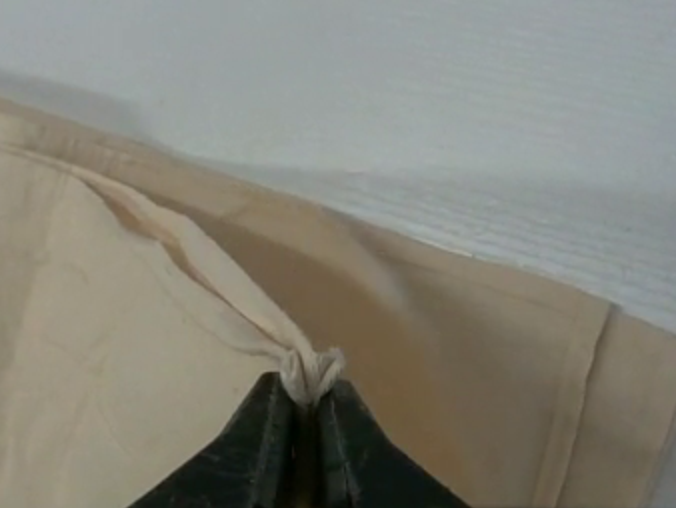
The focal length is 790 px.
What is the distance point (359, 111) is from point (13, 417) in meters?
0.18

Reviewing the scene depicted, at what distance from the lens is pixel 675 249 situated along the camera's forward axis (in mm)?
242

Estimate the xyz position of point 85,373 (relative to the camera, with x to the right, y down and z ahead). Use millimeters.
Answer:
(-98, 46, 301)

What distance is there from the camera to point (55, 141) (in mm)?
328

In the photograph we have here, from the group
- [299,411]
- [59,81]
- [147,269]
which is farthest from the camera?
[59,81]

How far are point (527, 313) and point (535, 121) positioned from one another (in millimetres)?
64

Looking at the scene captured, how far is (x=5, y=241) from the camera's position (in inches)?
12.51

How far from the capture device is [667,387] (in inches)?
9.28

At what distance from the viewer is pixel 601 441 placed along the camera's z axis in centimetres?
24.0

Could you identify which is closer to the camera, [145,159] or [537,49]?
[537,49]

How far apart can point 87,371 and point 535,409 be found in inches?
6.61

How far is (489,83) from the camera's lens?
0.27 metres

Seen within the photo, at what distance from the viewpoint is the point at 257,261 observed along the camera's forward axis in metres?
0.29

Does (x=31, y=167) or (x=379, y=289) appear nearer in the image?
(x=379, y=289)

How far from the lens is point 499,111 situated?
10.67 inches

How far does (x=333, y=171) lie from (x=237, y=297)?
2.28 inches

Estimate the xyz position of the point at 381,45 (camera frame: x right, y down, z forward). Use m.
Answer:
(0.016, -0.076, 0.293)

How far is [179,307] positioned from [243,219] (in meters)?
0.04

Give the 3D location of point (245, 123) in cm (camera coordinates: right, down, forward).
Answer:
(-3.7, -5.1, 30.9)

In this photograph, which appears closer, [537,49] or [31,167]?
[537,49]

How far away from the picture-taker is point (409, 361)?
26.3 cm

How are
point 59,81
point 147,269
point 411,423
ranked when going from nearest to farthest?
1. point 411,423
2. point 147,269
3. point 59,81
